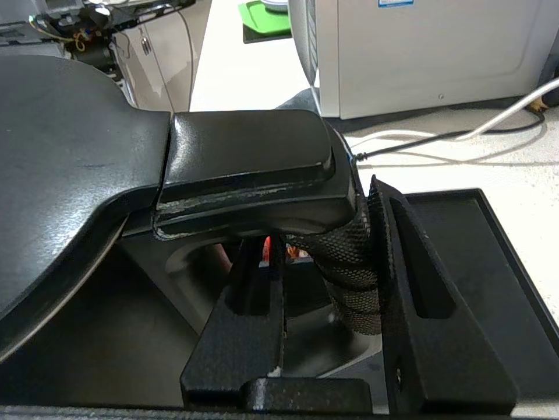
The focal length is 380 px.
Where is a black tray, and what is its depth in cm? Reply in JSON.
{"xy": [459, 222], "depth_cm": 43.3}
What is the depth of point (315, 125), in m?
0.086
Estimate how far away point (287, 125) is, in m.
0.085
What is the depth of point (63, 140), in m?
0.082
